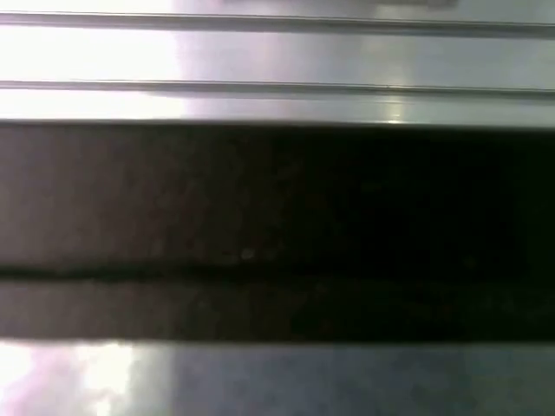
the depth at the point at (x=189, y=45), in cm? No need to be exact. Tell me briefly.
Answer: The distance from the camera to the point at (x=189, y=45) is 20 cm.
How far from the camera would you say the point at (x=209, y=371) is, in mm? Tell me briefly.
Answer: The range from the camera to the point at (x=209, y=371) is 163 mm.
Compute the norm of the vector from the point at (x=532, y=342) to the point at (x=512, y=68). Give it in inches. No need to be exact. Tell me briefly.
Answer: Taking depth into account, the point at (x=532, y=342) and the point at (x=512, y=68) are 6 in apart.
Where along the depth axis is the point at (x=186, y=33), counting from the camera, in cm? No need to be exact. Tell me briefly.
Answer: In camera coordinates, the point at (x=186, y=33) has a depth of 20 cm.
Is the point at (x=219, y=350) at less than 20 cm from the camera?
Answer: yes
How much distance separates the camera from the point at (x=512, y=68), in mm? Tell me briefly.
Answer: From where the picture was taken, the point at (x=512, y=68) is about 200 mm away.
